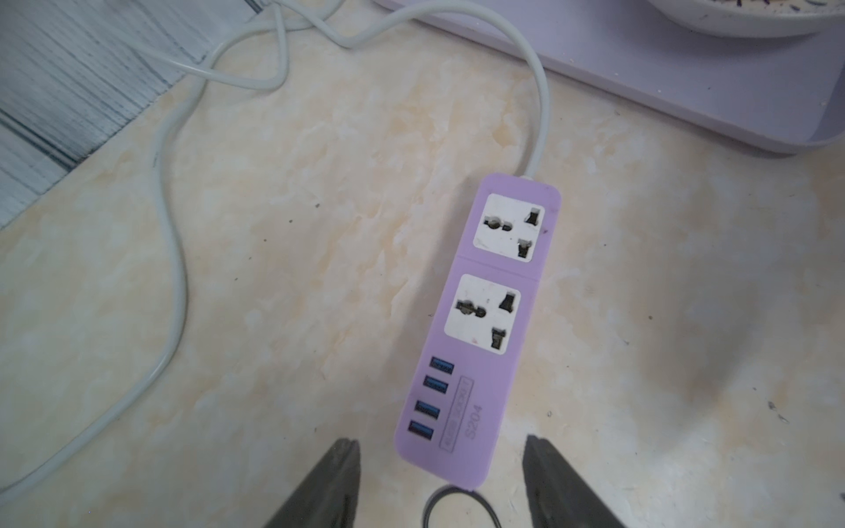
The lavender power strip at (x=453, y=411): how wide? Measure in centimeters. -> 4.3 cm
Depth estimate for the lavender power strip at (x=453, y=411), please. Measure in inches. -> 5.2 in
